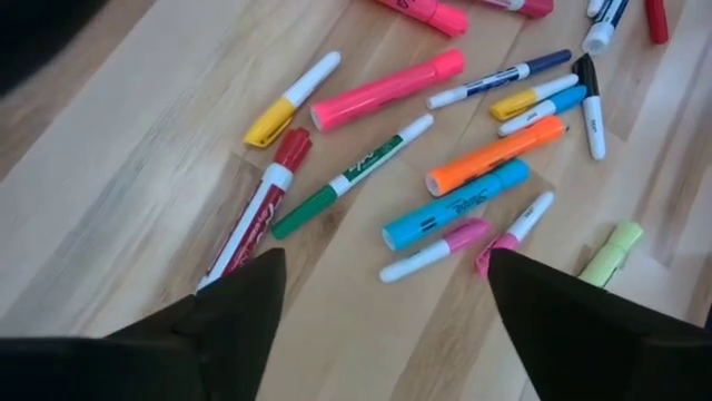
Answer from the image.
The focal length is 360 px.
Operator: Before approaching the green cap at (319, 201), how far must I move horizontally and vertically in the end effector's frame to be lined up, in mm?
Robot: left 35; down 21
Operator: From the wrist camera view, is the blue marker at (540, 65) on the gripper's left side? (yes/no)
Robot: No.
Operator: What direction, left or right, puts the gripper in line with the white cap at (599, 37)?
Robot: right
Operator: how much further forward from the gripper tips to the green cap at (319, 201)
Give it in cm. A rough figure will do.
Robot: 12
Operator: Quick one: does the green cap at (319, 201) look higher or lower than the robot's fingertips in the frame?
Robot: Higher.
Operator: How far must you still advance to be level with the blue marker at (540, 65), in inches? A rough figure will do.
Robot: 8
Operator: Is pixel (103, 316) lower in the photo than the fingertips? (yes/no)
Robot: Yes.
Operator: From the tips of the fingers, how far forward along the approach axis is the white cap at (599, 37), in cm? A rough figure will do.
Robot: 23
